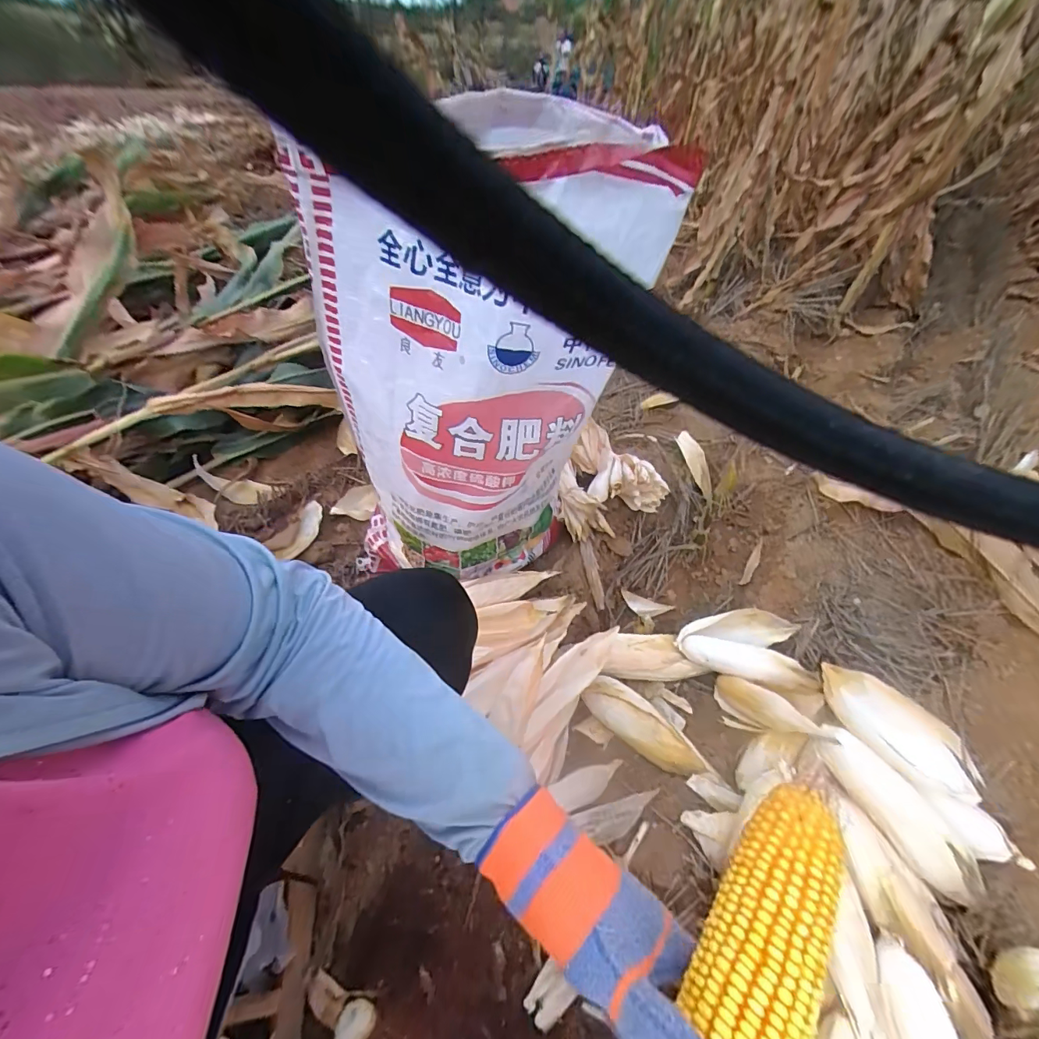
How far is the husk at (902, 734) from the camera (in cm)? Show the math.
Edges: (821, 669), (984, 785)
Real size ≈ 31.6 cm
Size in pixels = √((984 − 821)² + (785 − 669)²) = 200 px
Focal length ≈ 440 px
Distance from the camera = focal length × real size ÷ size in pixels = 440 × 31.6 ÷ 200 = 69.5 cm
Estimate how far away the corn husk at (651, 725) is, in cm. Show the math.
Edges: (595, 679), (700, 774)
Real size ≈ 24.4 cm
Size in pixels = √((700 − 595)² + (774 − 679)²) = 142 px
Distance from the camera = focal length × real size ÷ size in pixels = 440 × 24.4 ÷ 142 = 75.6 cm
